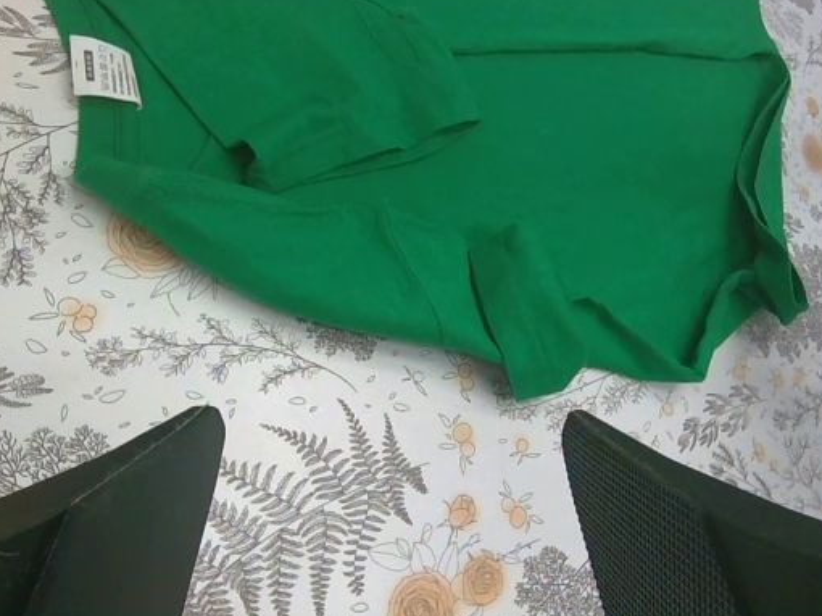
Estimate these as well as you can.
To grasp the t-shirt seen at (508, 160), the jaws have to slide right.
Only counting the approach direction, the t-shirt seen at (508, 160) is forward of the fingertip plane by 28.1 cm.
In the photo, the sleeve seen at (303, 71) is found to the left of the gripper.
The depth at the sleeve seen at (303, 71) is 34.9 cm.
